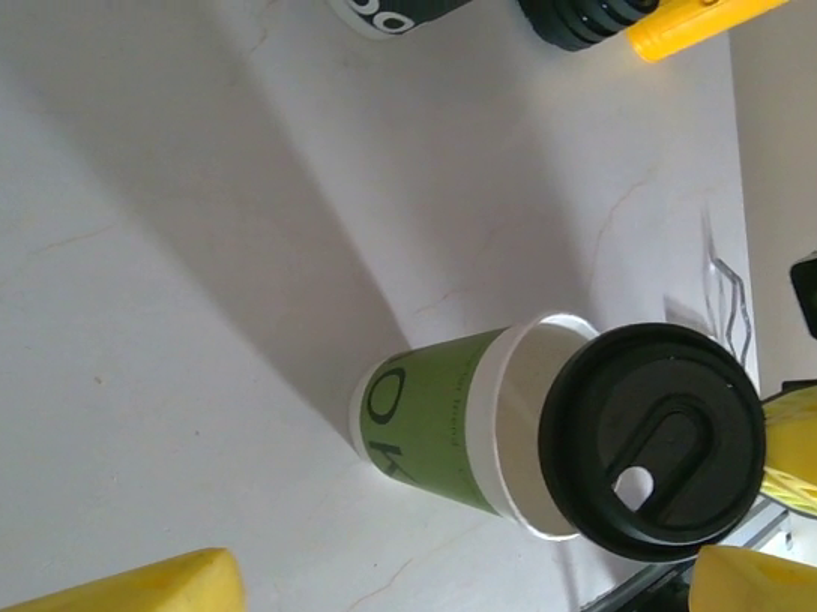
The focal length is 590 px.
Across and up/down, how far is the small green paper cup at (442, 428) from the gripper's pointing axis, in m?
Left by 0.008 m / down by 0.049 m
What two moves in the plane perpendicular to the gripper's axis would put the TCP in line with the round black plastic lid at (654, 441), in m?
Right by 0.065 m / down by 0.040 m
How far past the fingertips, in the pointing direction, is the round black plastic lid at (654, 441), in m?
0.099 m
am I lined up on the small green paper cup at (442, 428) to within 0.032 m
No
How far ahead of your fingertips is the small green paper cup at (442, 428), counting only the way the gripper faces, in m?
0.122 m
